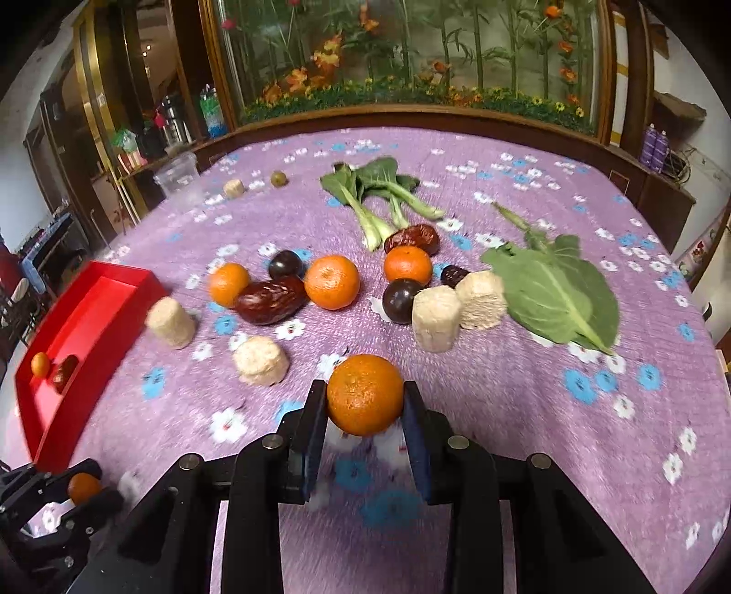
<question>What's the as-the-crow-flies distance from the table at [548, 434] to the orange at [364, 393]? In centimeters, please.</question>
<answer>10.8</answer>
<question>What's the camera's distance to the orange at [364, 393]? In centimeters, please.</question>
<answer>10.5</answer>
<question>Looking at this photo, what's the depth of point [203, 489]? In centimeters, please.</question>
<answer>5.9</answer>
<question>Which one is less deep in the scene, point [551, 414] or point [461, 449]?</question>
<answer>point [461, 449]</answer>
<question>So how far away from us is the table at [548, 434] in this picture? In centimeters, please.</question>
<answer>11.8</answer>
